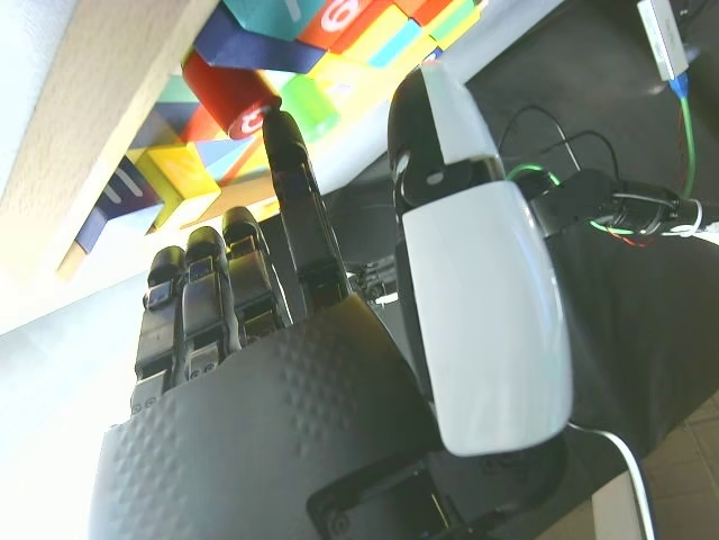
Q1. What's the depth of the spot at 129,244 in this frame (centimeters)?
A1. 16.1 centimetres

